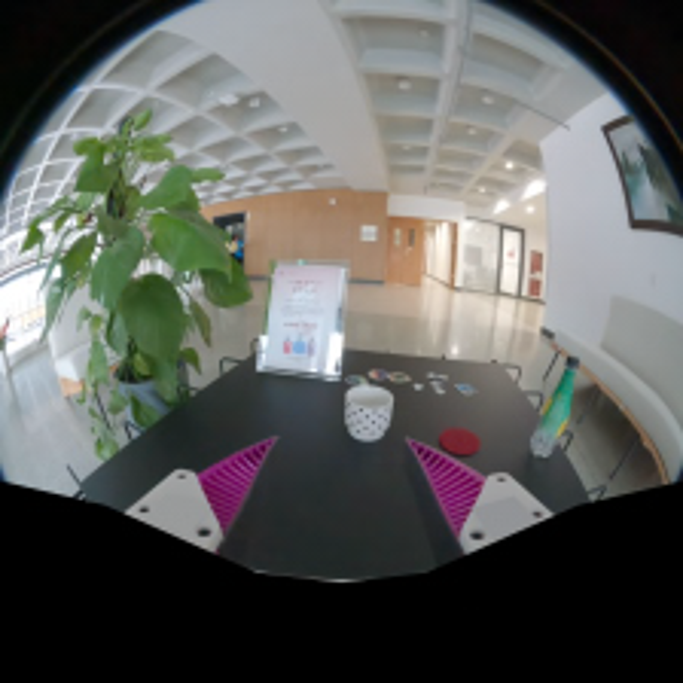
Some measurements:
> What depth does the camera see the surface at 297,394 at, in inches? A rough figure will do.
around 25 in
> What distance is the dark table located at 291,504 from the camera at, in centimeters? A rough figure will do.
around 32 cm
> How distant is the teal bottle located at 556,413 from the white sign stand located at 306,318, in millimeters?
around 663 mm
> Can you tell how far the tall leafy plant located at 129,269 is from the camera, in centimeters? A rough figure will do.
around 38 cm
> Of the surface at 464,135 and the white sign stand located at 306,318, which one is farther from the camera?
the surface at 464,135
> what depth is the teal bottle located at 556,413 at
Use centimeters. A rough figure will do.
around 35 cm
